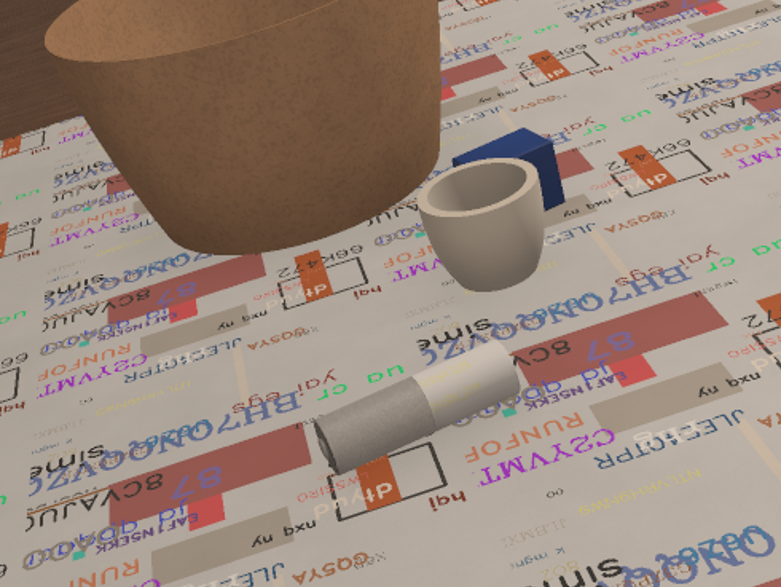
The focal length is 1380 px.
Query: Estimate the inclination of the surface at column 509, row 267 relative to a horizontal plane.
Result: about 72°
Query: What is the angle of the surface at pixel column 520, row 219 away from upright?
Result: about 3°
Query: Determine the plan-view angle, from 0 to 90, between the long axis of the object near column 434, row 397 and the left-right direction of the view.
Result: about 22°
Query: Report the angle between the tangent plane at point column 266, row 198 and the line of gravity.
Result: about 14°
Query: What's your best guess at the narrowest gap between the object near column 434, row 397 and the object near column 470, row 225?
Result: about 6 cm
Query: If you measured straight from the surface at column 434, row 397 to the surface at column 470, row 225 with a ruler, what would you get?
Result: about 9 cm
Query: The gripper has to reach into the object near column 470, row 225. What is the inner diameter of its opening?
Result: about 4 cm
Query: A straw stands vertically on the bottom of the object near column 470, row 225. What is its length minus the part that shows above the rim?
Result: about 3 cm
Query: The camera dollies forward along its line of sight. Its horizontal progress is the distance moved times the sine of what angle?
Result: about 62°
